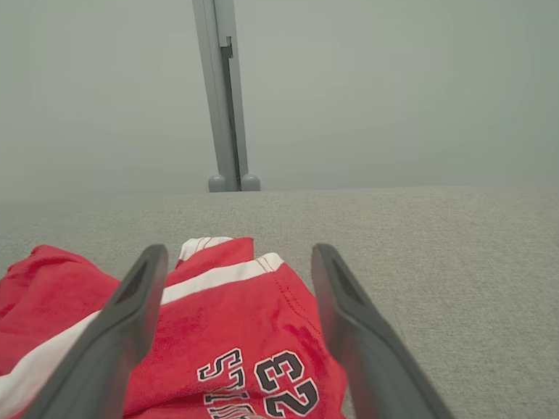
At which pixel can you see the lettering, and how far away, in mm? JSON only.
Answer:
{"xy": [276, 407], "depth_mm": 174}

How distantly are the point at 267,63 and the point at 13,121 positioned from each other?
21.52 inches

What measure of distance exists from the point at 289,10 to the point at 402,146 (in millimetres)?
320

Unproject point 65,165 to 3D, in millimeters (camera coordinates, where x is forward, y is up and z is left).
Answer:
(747, 99, 477)

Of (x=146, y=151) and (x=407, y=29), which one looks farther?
(x=146, y=151)

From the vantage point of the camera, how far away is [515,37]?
618mm

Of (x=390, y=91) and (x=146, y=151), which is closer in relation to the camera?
(x=390, y=91)

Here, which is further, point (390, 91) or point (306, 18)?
point (390, 91)

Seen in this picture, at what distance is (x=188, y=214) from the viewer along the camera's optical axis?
383mm

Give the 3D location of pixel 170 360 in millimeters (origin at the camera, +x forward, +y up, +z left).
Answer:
(176, -78, 56)

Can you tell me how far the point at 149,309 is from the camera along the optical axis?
0.265 feet

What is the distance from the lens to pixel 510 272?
294 millimetres

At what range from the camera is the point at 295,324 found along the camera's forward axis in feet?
0.694

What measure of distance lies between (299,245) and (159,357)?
0.173m

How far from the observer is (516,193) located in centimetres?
41.3

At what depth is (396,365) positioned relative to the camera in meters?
0.070

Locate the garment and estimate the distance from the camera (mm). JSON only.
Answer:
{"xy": [204, 338], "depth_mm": 189}

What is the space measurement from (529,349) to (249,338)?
0.568 feet

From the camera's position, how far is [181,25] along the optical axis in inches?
24.27
